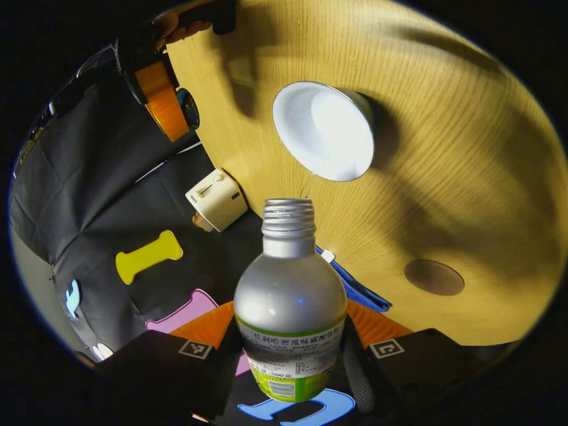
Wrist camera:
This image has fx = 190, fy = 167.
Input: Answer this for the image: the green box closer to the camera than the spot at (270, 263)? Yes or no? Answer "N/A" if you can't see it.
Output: N/A
Input: What's the distance to the round brown coaster from the camera position? Answer "N/A" if you can't see it.
Output: 19.4 cm
Input: How far do you reckon the spot at (165, 191) is from the spot at (210, 327)?
Output: 68.7 cm
